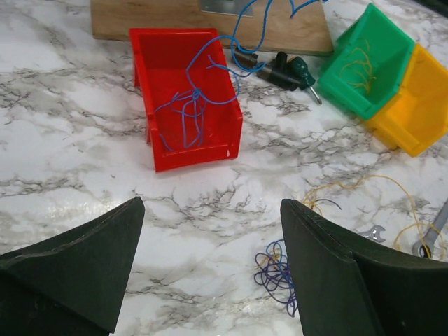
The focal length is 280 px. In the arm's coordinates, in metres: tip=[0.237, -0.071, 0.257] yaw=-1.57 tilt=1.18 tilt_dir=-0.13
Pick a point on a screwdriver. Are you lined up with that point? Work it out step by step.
Screwdriver: at (297, 68)
Going straight down, the gripper lands at: (166, 233)
Gap right in the picture ~ 0.206 m
Gap up in the picture ~ 0.284 m
Picture right, in the arm's axes = (cos(yaw), sin(yaw)) = (cos(-1.57), sin(-1.57)) = (0.001, -1.000)
Picture up, in the arm's axes = (-sin(yaw), cos(yaw)) = (1.000, 0.001)
Move = gap right * picture right + gap up * picture up = 0.206 * (0.001, -1.000) + 0.284 * (1.000, 0.001) = (0.284, -0.206) m
Goal = tip + move = (0.237, -0.071) + (0.284, -0.206) = (0.521, -0.277) m
Length of the move = sqrt(0.284**2 + (-0.206)**2) = 0.351 m
Lined up (within 0.02 m)? 0.351 >= 0.02, so no
